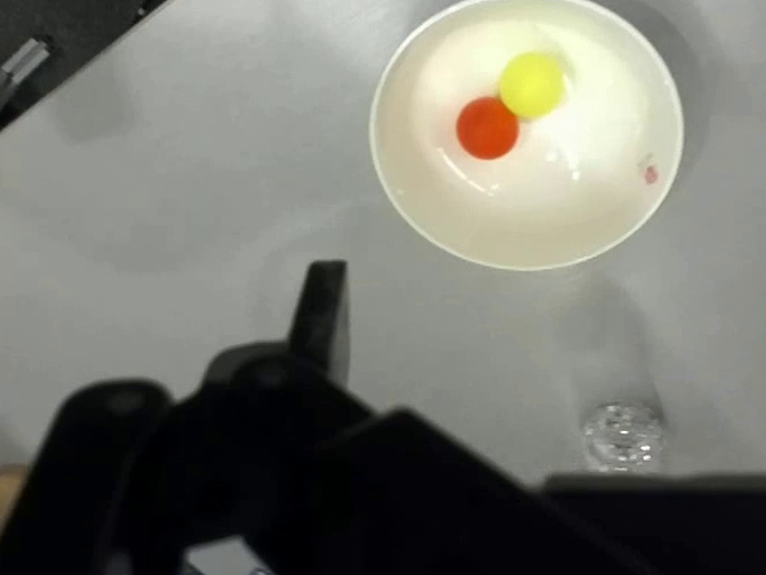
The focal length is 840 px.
Edge to edge, the orange ball at (487, 129) spans 3.9 cm.
Side to side, the width of the yellow ball at (532, 85) is about 3.8 cm.
The distance of the bowl at (512, 234) from the orange ball at (487, 129) is about 7.1 cm.
